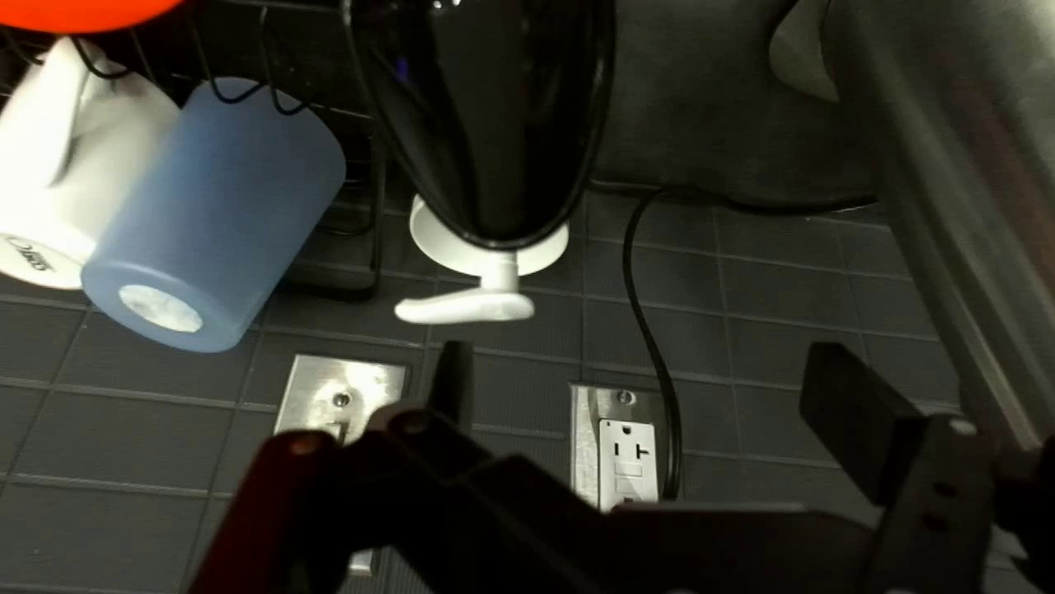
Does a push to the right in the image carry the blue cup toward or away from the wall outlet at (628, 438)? toward
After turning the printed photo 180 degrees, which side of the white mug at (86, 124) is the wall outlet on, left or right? left
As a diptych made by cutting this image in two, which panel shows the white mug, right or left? left
